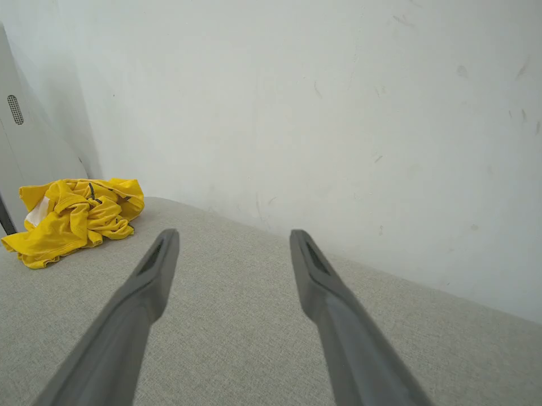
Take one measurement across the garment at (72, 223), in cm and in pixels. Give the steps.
Real size ~ 11.5 cm
Edges: (65, 179), (77, 250)
Apparent size = sqrt((77 - 65)**2 + (250 - 179)**2) = 72 px
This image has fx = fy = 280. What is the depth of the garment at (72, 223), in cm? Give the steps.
Distance = focal length * real size / apparent size = 280 * 11.5 / 72 = 44.7 cm
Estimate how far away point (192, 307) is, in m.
0.30
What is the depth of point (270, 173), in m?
0.61
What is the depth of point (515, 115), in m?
0.34
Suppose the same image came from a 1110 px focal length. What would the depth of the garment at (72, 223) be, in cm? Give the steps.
Distance = focal length * real size / apparent size = 1110 * 11.5 / 72 = 177.3 cm
